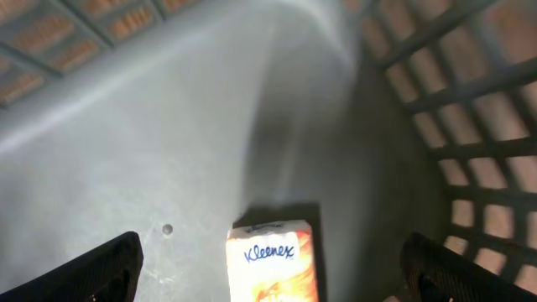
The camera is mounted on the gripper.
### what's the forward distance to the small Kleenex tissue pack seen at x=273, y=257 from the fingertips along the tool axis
4.3cm along the approach axis.

